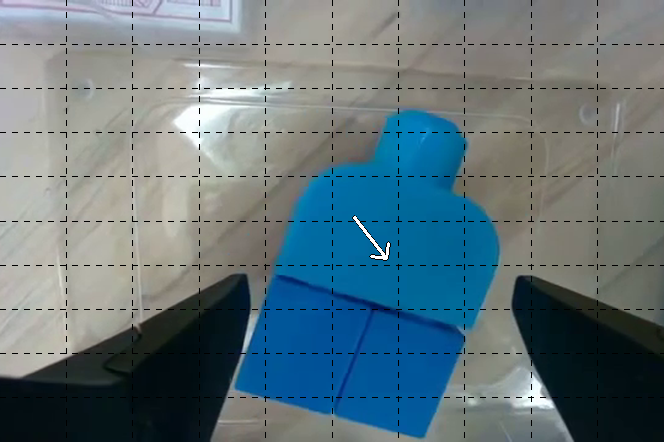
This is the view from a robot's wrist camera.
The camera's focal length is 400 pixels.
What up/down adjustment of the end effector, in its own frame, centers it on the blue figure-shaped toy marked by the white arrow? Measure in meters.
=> up: 0.005
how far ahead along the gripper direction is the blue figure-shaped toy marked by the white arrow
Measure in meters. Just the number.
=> 0.012
